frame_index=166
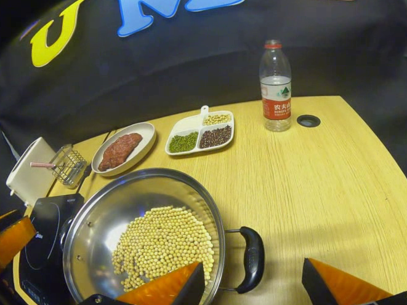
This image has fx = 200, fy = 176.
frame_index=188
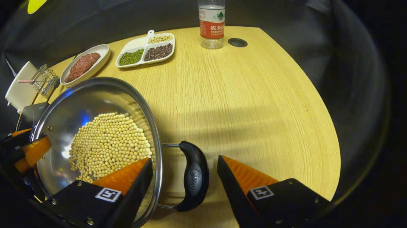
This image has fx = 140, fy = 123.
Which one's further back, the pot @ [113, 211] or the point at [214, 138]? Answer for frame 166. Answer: the point at [214, 138]
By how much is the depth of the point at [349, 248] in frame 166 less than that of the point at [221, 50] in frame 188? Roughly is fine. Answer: 5 inches
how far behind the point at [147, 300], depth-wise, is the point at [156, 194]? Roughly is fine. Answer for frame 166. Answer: approximately 10 inches
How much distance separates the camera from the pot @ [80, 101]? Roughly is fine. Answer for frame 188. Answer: approximately 7 inches
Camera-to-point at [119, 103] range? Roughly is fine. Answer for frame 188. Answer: approximately 8 inches
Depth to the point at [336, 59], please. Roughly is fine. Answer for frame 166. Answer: approximately 15 inches
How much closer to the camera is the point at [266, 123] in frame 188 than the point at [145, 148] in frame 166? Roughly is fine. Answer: 10 inches
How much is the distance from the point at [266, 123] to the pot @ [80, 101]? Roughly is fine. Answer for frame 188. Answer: approximately 13 inches
